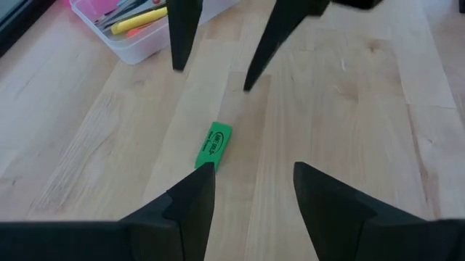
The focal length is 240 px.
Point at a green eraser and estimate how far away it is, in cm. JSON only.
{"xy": [219, 134], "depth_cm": 22.3}
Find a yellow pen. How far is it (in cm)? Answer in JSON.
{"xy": [152, 15], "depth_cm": 31.3}
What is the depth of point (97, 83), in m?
0.273
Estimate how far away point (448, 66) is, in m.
0.260
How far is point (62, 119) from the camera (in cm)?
24.9
